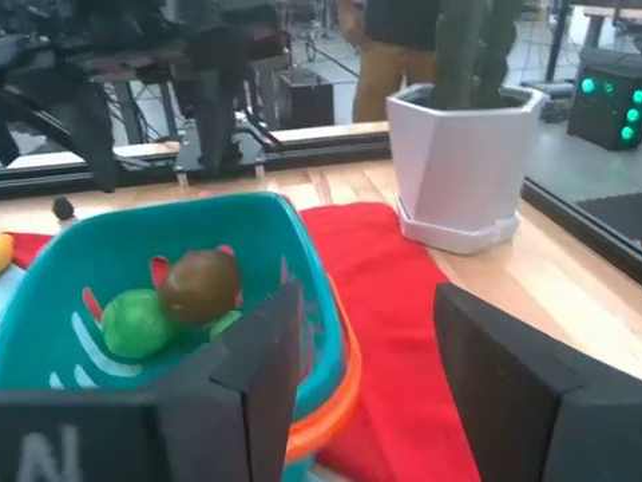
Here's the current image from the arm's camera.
Operator: Suppose you stand behind the camera facing the same way. Which shoulder, left or right, is the green ball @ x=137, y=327 closer to?
Robot: left
Operator: Which of left or right would make the claim 'the green ball isn't on the gripper's ___' a lie, judging by the camera view?
Robot: left
Operator: Laying a cloth over one half of the frame, left or right, which half leaves the white hexagonal pot @ x=460, y=149 uncovered?
Robot: left
Operator: If the white hexagonal pot @ x=460, y=149 were slid straight up to the top edge of the photo, would it still be in the right half?
Robot: yes
